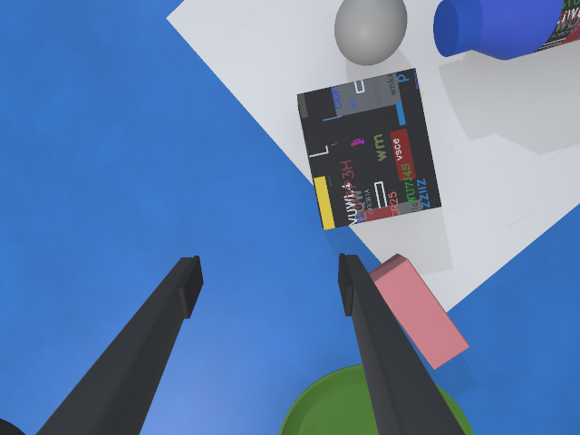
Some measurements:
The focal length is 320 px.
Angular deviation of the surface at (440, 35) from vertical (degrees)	0 deg
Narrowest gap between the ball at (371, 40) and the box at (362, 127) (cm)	1 centimeter
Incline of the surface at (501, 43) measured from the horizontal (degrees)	76 deg
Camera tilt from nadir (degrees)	4 deg
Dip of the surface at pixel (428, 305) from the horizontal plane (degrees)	0 deg
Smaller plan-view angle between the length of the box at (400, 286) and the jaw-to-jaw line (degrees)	55 deg
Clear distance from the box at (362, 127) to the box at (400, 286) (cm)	3 centimeters
